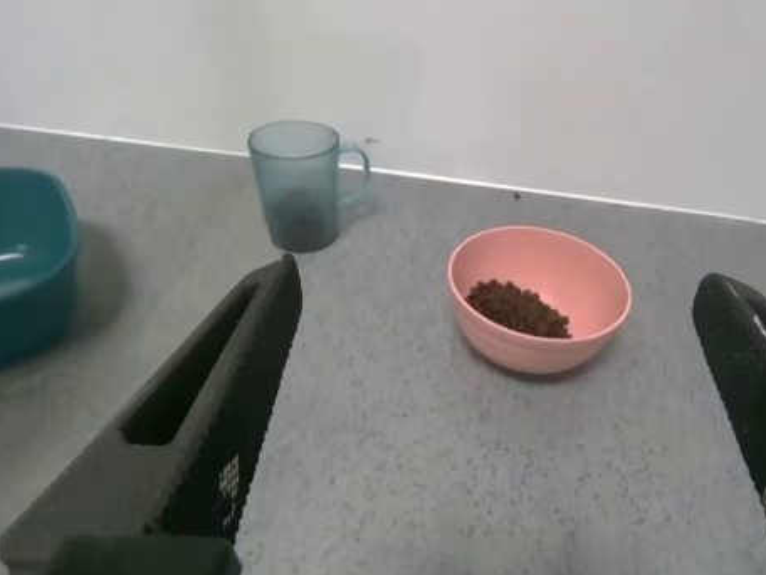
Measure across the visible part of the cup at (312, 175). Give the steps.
Actual size ≈ 12.6 cm
Edge pixels: (300, 122), (329, 245)
Size in the image = √((329 − 300)² + (245 − 122)²) = 126 px
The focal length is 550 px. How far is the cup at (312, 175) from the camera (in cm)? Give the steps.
Depth = focal length × actual size ÷ size in the image = 550 × 12.6 ÷ 126 = 55.0 cm
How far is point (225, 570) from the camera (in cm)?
6.4
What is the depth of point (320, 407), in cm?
41.1
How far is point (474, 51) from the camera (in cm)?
60.4
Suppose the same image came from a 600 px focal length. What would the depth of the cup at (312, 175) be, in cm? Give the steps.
Depth = focal length × actual size ÷ size in the image = 600 × 12.6 ÷ 126 = 60.0 cm
